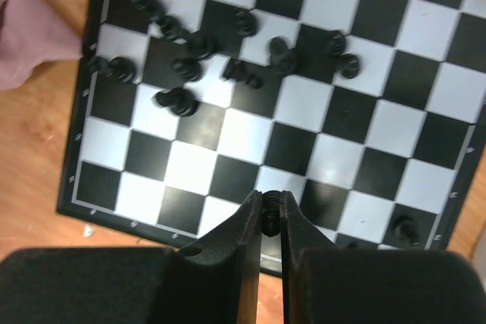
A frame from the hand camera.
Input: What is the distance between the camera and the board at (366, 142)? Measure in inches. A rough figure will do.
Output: 8 in.
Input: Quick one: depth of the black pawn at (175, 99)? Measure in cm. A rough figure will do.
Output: 18 cm.
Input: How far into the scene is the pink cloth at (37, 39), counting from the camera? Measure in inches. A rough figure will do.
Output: 7 in.
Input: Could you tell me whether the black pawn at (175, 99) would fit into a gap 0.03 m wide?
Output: Yes.
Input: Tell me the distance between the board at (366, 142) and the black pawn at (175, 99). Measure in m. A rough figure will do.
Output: 0.13 m.
